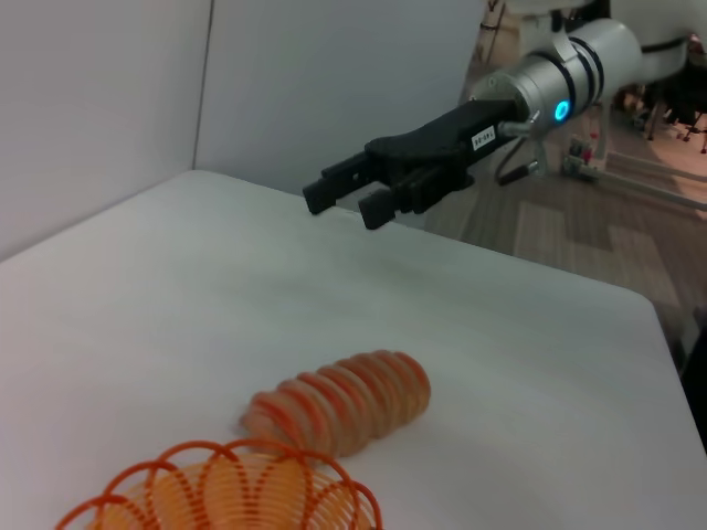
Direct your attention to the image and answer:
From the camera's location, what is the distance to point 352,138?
832mm

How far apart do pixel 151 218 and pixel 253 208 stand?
0.406 feet

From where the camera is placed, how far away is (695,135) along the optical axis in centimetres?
489.6

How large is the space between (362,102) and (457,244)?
207 millimetres

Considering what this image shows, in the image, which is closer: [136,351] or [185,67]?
[136,351]

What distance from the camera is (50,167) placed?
0.581 m

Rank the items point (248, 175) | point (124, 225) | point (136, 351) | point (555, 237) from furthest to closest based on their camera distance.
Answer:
point (555, 237) > point (248, 175) > point (124, 225) > point (136, 351)

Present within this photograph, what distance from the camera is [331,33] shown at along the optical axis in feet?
2.570

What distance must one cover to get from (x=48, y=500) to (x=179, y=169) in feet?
1.716

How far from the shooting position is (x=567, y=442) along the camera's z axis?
48.8 centimetres

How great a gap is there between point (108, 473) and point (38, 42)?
1.102 feet

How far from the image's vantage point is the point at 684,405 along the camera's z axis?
566 mm

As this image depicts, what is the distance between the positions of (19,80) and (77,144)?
100 millimetres

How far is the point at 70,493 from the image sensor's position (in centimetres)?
35.9

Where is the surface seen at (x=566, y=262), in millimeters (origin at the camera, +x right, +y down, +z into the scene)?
(799, -23, 2455)

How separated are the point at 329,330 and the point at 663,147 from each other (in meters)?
4.578

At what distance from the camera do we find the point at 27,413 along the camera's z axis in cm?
40.5

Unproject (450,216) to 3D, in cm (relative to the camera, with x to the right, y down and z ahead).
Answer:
(40.8, -20.2, 263.9)

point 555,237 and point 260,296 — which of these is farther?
point 555,237

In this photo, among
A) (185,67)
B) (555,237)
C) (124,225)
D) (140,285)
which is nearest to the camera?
(140,285)

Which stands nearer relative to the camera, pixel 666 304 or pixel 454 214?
pixel 666 304

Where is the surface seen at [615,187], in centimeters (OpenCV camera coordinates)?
(141.8, -42.8, 356.8)

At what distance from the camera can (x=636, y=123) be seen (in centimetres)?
507.5
